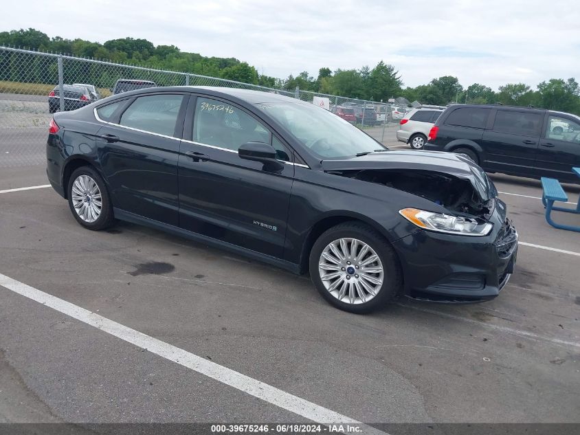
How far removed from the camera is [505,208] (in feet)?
15.8

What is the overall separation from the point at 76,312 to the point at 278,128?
2177 mm

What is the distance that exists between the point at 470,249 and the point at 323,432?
71.8 inches

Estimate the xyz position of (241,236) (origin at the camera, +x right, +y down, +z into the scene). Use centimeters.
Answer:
(-43, 17, 453)

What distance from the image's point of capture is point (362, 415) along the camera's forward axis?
2.81 m

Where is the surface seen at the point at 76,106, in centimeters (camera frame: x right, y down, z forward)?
(-458, -238, 1092)

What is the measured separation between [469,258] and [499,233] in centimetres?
51

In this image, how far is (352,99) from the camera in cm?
1956

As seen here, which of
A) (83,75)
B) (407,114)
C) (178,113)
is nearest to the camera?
(178,113)

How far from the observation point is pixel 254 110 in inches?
178

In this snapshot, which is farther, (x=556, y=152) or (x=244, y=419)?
(x=556, y=152)

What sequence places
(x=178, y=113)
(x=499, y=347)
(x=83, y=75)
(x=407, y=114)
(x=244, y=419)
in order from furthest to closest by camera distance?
1. (x=407, y=114)
2. (x=83, y=75)
3. (x=178, y=113)
4. (x=499, y=347)
5. (x=244, y=419)

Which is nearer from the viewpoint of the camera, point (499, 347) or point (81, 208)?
point (499, 347)

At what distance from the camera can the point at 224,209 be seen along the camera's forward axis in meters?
4.58

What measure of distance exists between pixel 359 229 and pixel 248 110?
1.52 m

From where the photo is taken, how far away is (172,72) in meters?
11.0

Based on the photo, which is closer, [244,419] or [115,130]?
[244,419]

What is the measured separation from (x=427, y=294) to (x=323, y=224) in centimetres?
99

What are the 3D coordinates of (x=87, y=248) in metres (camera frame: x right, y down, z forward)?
(-2.03, 0.31, 5.09)

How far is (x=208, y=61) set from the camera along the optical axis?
61055 millimetres

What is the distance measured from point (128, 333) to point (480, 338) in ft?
8.50

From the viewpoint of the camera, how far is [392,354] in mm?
3499

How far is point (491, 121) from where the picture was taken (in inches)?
458
